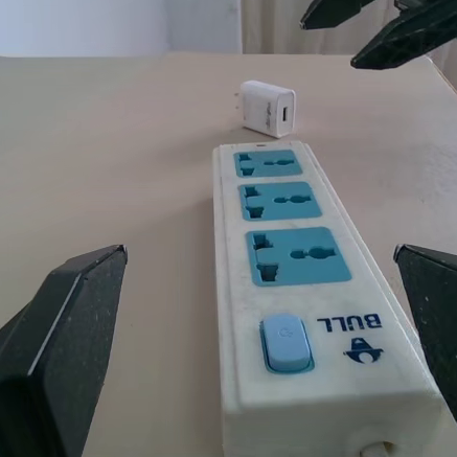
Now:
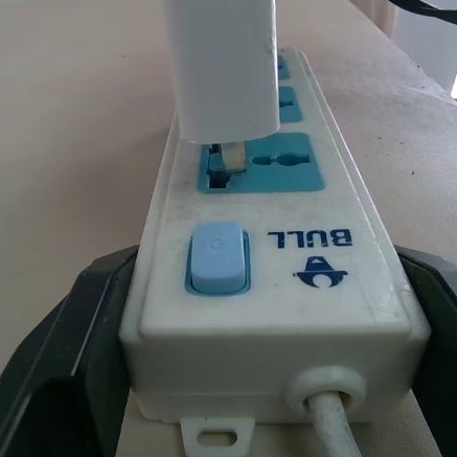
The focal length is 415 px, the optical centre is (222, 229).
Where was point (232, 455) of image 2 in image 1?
out of view
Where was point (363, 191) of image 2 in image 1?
moved
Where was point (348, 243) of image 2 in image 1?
moved
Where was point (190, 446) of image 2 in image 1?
out of view
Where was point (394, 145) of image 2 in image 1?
out of view
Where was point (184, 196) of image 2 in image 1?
moved
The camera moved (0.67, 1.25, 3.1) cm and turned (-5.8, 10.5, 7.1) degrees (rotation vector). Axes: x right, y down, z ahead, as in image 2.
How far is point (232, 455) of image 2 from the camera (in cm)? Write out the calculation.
In image 1: out of view, so can't triangulate
Depth ≈ 8.9 cm
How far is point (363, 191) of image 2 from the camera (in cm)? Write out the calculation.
In image 1: it moved, so can't triangulate
Depth ≈ 10.8 cm
